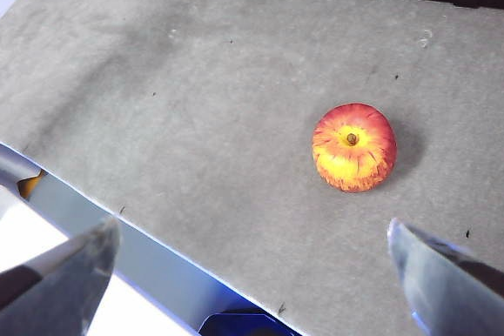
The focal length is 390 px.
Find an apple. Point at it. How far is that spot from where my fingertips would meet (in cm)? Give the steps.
Where the fingertips would meet: at (257, 229), depth ~ 13.4 cm
Apple: at (354, 147), depth ~ 30.9 cm
Ahead = object depth - fingertip depth = 30.9 - 13.4 = 17.5 cm
Right of the fingertips ~ 7.6 cm
Down from the fingertips ~ -3.1 cm
Total distance = sqrt(ahead**2 + right**2 + down**2) = sqrt(17.5**2 + 7.6**2 + (-3.1)**2) = 19.3 cm
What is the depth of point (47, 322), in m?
0.091
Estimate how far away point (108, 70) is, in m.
0.571
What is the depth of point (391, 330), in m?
0.300
